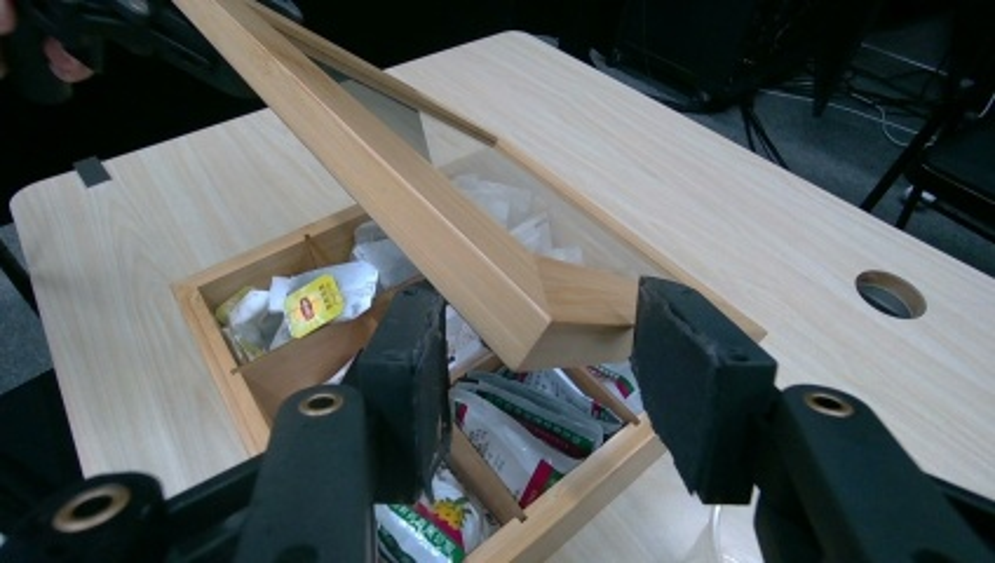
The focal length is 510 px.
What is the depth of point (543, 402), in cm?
24.1
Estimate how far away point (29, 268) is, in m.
0.391
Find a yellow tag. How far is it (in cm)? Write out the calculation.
Location: (315, 303)
Edges: (289, 319), (338, 291)
Size in pixels = √((338 − 289)² + (319 − 291)²) = 56 px
Actual size ≈ 3.0 cm
Distance = focal length × actual size / size in pixels = 510 × 3.0 / 56 = 27.3 cm
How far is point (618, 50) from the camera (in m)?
1.868
